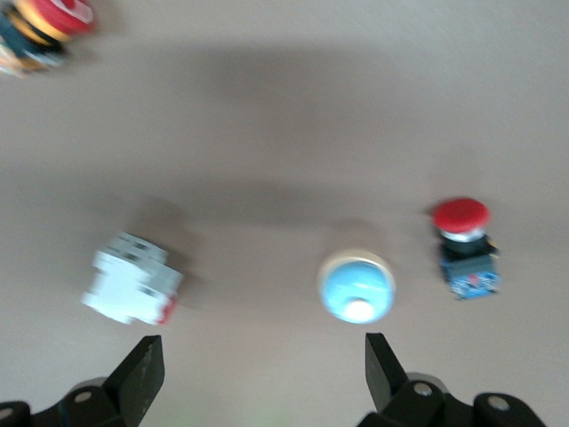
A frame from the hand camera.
[INFO] the bell seen at (356, 286) distance to camera (m): 0.279
[INFO] the red push button seen at (464, 245) distance from viewpoint (m): 0.255
[INFO] estimated 3D distance, the red push button seen at (464, 245) to the bell seen at (356, 286) (m): 0.087
[INFO] the spot at (296, 75) → the spot at (495, 131) length (m): 0.145
[INFO] larger camera distance the spot at (495, 131) or the spot at (60, 239): spot at (60, 239)
[INFO] straight-line distance the spot at (60, 239) to the spot at (500, 384) (m): 0.472
[INFO] line length the spot at (388, 159) to the spot at (171, 205) (m): 0.188
[INFO] farther target (the spot at (519, 147), the spot at (500, 384)): spot at (500, 384)
